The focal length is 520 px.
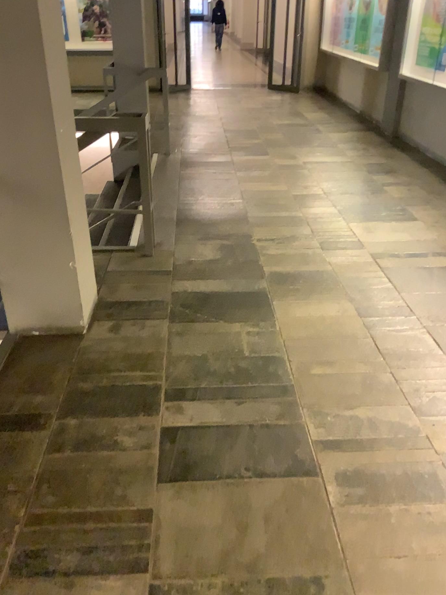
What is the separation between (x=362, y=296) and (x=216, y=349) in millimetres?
1027

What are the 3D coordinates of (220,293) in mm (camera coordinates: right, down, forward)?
(-11, -24, 3039)

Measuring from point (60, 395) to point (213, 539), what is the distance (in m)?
0.96

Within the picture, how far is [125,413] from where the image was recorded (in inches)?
84.5

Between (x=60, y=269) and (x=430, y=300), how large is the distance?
205 centimetres

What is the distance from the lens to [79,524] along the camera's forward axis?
1.67 meters

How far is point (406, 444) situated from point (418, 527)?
0.37 m

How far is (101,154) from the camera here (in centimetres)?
275

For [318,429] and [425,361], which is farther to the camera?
[425,361]

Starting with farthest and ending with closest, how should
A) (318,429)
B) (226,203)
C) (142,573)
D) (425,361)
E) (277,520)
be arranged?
(226,203), (425,361), (318,429), (277,520), (142,573)

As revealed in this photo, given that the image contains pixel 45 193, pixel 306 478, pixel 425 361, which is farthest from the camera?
pixel 425 361

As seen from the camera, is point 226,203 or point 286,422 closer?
point 286,422

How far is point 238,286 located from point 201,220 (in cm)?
115

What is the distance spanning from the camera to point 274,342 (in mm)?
2606

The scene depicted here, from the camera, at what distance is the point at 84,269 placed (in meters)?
2.66

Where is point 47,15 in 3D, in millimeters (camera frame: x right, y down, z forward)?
(-685, -1103, 2001)

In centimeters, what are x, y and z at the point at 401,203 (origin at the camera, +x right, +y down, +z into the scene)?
(156, -83, 452)

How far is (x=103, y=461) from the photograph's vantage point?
1.91 metres

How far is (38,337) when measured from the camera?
2609 mm

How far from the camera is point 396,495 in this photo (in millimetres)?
1786

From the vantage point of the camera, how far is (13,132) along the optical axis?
2.16 metres

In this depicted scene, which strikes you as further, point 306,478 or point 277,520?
point 306,478

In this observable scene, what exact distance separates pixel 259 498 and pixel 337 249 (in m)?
2.22
